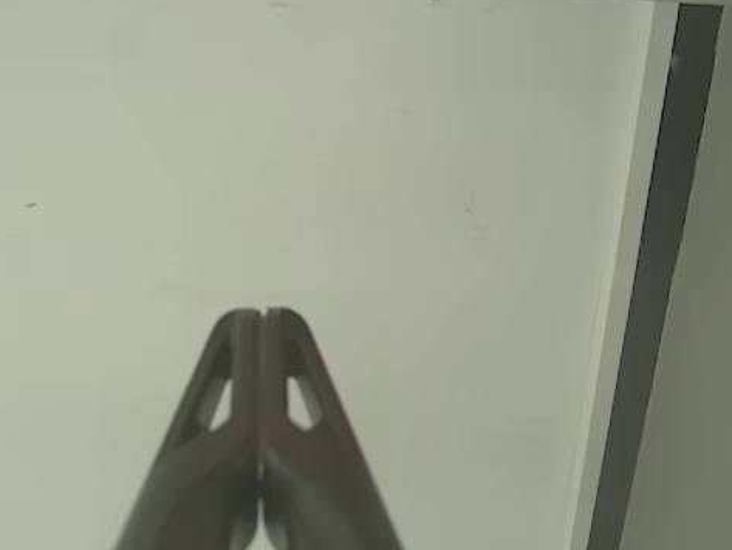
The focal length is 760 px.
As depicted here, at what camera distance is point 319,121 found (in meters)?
0.625

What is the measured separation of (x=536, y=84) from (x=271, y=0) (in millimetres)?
230

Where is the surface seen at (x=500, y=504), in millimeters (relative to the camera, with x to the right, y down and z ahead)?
(146, 251, 822)

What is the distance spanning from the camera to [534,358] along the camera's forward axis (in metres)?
0.756

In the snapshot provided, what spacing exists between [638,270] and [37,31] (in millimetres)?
561

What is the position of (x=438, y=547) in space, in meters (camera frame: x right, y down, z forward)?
(0.080, 0.302, 0.826)

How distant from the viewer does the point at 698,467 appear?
736 mm

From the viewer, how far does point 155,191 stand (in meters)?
0.617

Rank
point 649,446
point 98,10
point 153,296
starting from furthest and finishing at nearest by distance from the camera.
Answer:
point 649,446
point 153,296
point 98,10

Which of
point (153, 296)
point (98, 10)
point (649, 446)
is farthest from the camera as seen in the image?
point (649, 446)

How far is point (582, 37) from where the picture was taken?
64.3cm

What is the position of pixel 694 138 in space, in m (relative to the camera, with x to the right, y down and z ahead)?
(0.288, -0.119, 0.696)

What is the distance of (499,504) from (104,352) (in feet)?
1.482

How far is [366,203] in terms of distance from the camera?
659mm

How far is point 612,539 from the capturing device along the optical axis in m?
0.865

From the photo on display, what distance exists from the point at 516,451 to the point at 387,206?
31.1 centimetres

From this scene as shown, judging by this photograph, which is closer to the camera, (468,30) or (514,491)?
(468,30)

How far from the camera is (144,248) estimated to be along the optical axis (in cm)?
63.4

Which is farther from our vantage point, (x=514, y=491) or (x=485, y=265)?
(x=514, y=491)

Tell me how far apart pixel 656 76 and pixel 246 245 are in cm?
37.3

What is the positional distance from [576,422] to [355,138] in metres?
0.386

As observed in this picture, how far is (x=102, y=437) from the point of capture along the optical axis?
0.696 m

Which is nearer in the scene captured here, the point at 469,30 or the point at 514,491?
the point at 469,30
